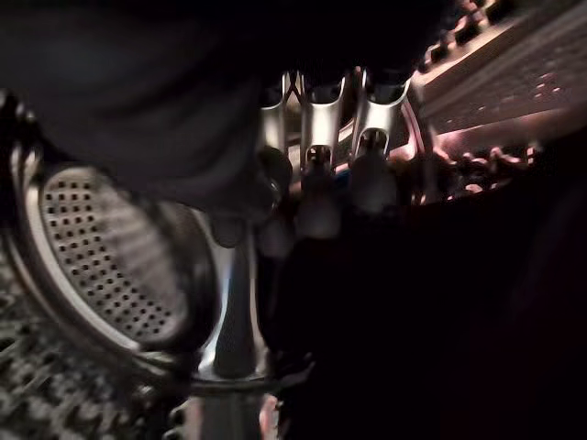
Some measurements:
camera to pixel [374, 225] distance pls
=> 126 mm
Is pixel [540, 21] nearer to the camera than pixel [372, 104], or the other way round?
=> pixel [372, 104]
Of pixel [172, 137] and pixel [541, 251], which is a longer way from the camera?
=> pixel [541, 251]
